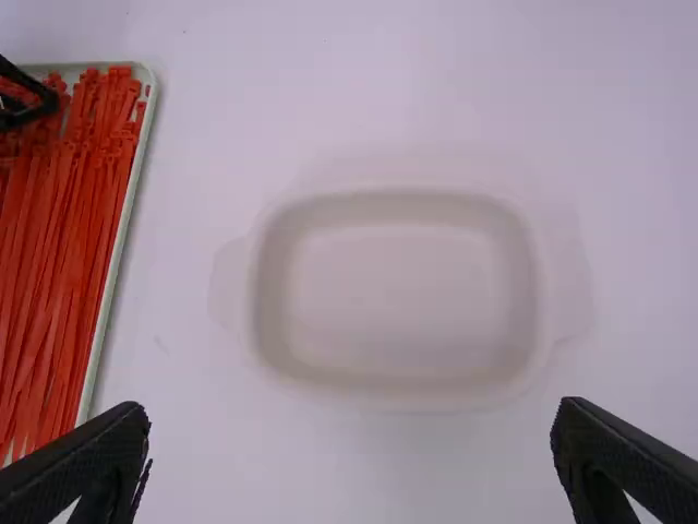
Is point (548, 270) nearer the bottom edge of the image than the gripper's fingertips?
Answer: No.
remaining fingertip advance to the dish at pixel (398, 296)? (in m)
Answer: 0.20m forward.
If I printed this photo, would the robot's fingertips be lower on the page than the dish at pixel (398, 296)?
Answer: Yes.
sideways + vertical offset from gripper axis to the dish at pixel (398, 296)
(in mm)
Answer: It's 33mm to the right and 80mm down.
